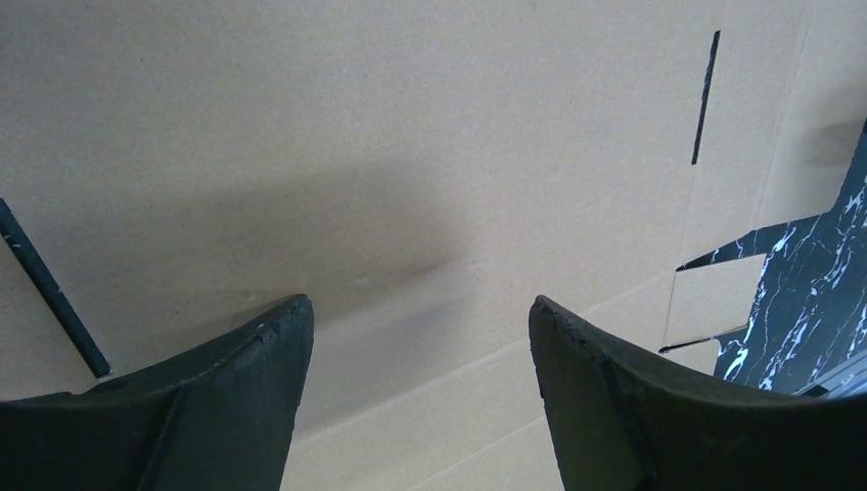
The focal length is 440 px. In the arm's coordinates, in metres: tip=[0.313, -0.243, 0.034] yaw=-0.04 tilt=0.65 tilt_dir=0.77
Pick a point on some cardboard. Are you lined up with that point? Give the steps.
Cardboard: at (410, 161)
Where the gripper would land if lowered straight down: (399, 282)
Error right in the image ~ 0.005 m
Error up in the image ~ 0.044 m
Image right, in the arm's axes = (cos(yaw), sin(yaw)) = (cos(-0.04), sin(-0.04)) = (0.999, -0.040)
Image up, in the arm's axes = (-sin(yaw), cos(yaw)) = (0.040, 0.999)
Move = error right * image right + error up * image up = 0.005 * (0.999, -0.040) + 0.044 * (0.040, 0.999) = (0.007, 0.044) m
New position = tip + move = (0.313, -0.243) + (0.007, 0.044) = (0.320, -0.199) m
Length of the move = sqrt(0.007**2 + 0.044**2) = 0.045 m
Lined up (within 0.02 m)? 0.045 >= 0.02, so no
